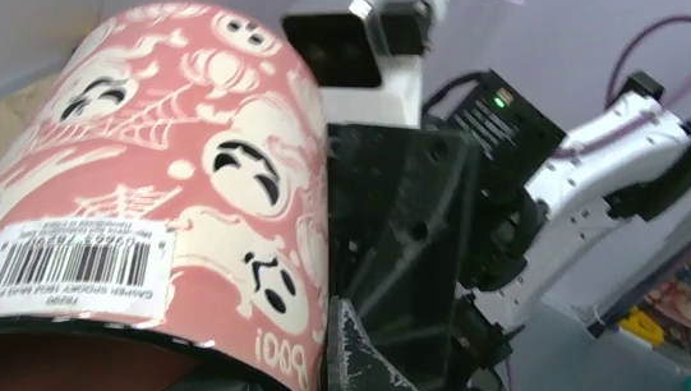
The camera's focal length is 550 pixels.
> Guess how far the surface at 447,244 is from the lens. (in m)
0.202 m.
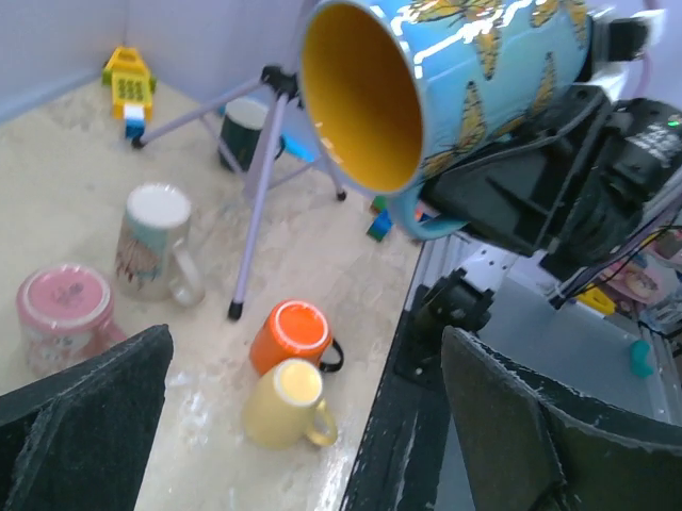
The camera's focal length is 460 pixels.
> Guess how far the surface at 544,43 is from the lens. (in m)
0.192 m.
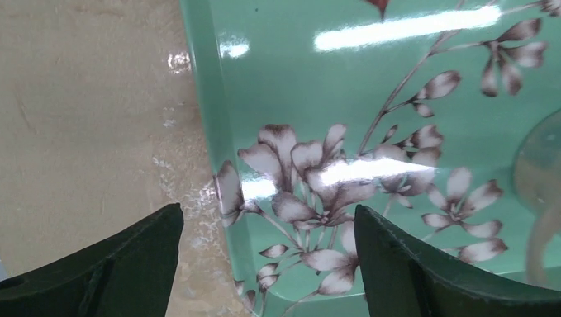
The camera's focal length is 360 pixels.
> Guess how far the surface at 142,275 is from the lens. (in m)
0.106 m.
